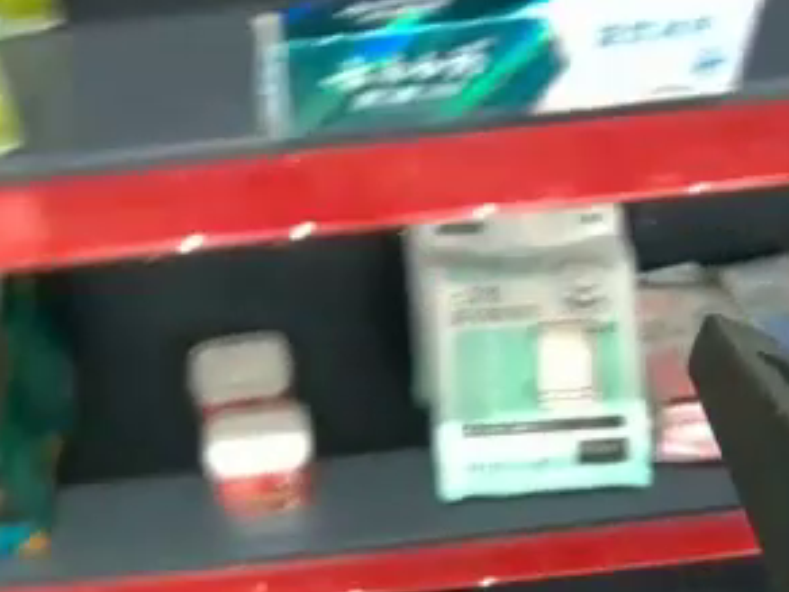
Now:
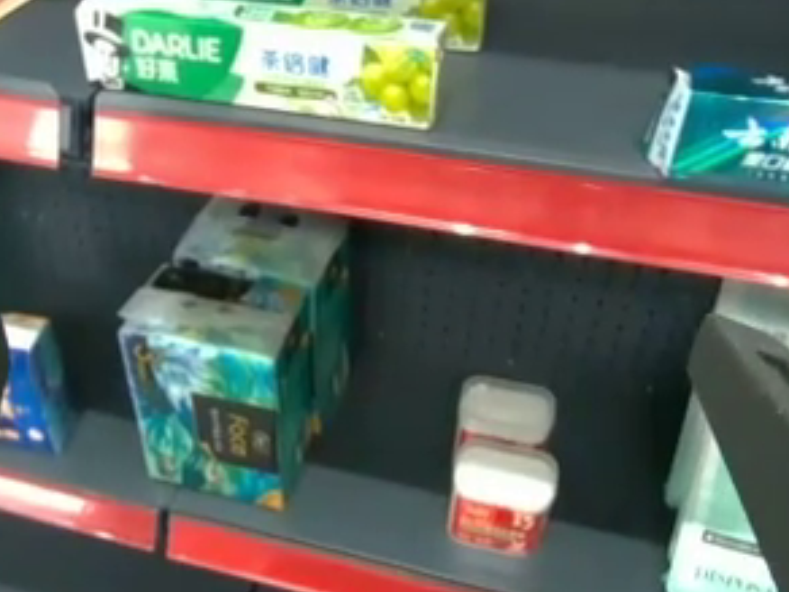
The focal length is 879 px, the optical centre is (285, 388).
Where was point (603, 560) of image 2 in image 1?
[378, 485]
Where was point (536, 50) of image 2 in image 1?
[126, 6]
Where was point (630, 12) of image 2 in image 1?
out of view
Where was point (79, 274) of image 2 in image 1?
out of view
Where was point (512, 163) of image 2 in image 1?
[116, 170]
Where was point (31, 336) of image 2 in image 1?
out of view
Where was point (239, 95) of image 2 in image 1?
out of view
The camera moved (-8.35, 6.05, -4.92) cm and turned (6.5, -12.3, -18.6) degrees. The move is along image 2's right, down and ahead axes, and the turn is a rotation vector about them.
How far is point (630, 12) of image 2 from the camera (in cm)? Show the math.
In image 1: out of view, so can't triangulate
Depth by eye ≈ 61.1 cm
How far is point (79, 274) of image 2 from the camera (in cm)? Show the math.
In image 1: out of view, so can't triangulate
Depth by eye ≈ 94.5 cm
